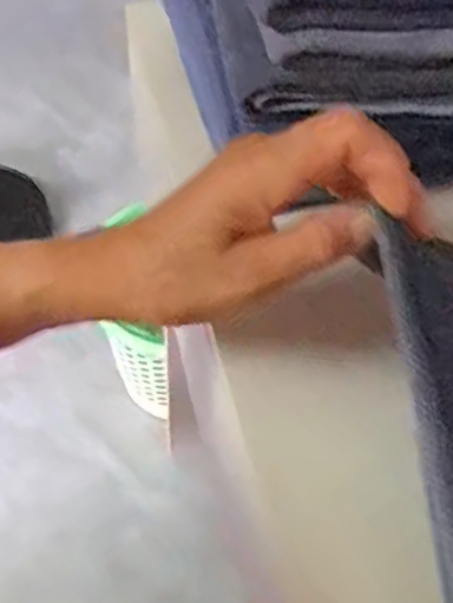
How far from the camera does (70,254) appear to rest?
12.16 inches

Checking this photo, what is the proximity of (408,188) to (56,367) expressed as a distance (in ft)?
3.410

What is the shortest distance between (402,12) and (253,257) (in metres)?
0.144

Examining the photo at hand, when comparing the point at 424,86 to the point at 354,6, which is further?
the point at 424,86

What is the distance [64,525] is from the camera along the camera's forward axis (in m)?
1.109

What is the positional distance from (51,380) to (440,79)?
101.1 centimetres

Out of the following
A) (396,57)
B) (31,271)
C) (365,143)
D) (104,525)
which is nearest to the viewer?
(365,143)

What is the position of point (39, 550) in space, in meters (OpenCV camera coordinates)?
(-0.280, 0.373, 1.093)

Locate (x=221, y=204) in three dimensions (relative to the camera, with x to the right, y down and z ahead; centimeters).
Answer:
(-0.2, -3.5, 27.3)

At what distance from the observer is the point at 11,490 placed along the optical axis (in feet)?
3.765

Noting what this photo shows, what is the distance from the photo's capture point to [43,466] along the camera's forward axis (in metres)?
1.165

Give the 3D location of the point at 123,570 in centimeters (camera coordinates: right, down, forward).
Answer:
(-15.0, 39.0, 105.8)

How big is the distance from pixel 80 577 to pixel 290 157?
0.941 meters

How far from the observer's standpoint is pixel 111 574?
1059 mm

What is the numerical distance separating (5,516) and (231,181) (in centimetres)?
99.6

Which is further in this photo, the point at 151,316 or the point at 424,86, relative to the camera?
the point at 424,86

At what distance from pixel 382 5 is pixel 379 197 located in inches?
4.05

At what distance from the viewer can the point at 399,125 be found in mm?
375

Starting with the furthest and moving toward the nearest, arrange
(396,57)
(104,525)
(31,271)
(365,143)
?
(104,525), (396,57), (31,271), (365,143)

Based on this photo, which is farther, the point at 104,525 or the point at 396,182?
the point at 104,525

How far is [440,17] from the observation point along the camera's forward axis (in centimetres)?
34.2

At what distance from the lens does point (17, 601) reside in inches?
41.17

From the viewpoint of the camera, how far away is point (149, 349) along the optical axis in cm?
100.7
